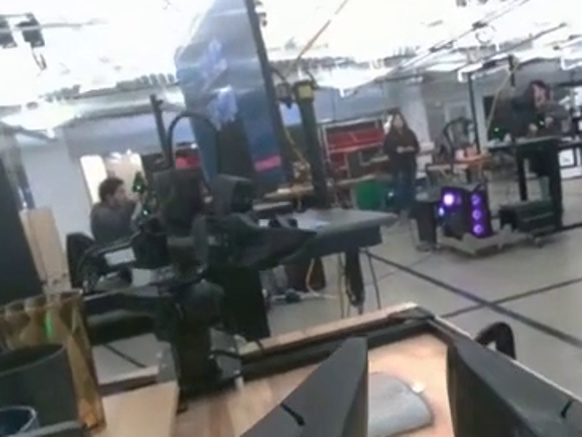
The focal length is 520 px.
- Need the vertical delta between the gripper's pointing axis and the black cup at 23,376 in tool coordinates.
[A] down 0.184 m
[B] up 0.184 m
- A
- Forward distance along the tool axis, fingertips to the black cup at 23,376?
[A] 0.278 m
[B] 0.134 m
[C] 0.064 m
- A
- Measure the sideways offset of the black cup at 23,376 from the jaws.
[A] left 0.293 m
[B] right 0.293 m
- A
